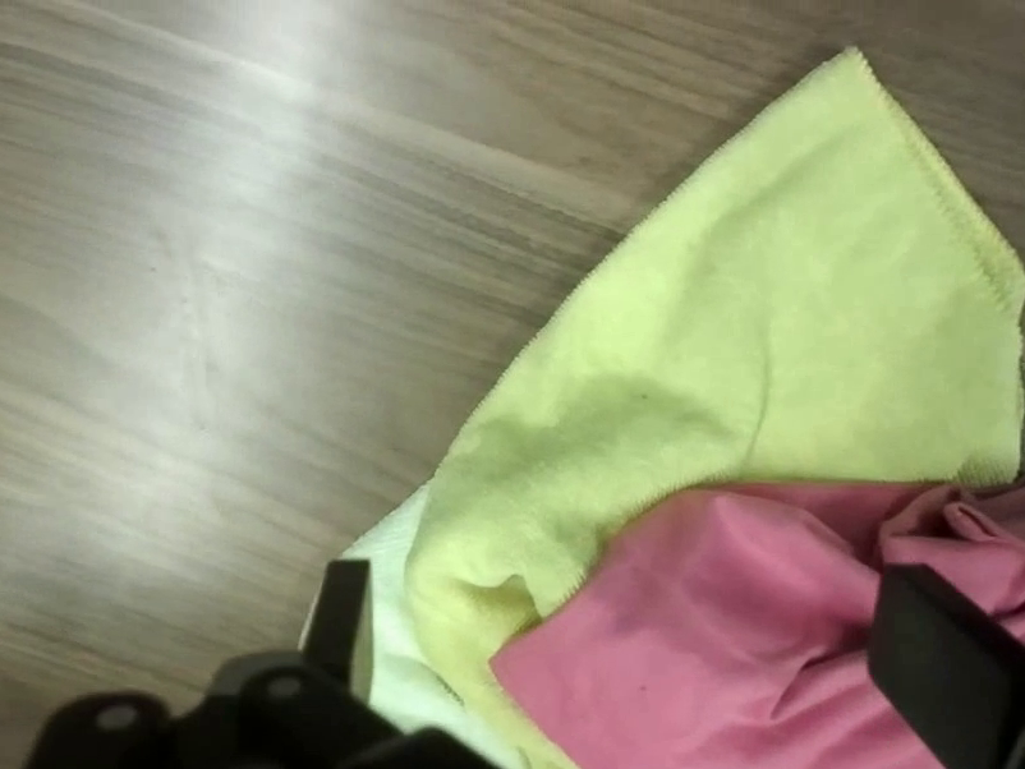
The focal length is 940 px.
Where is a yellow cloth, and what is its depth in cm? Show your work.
Location: (782, 340)
Opposite edges: (425, 651), (986, 218)
Size in the image = sqrt((986 - 425)**2 + (651 - 218)**2) = 709 px
Real size ~ 24.3 cm
Depth = focal length * real size / size in the image = 940 * 24.3 / 709 = 32.2 cm
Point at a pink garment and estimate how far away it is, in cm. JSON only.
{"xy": [692, 681], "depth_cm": 29.3}
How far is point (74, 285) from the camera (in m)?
0.350
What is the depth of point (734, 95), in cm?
32.0
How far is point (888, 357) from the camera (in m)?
0.328
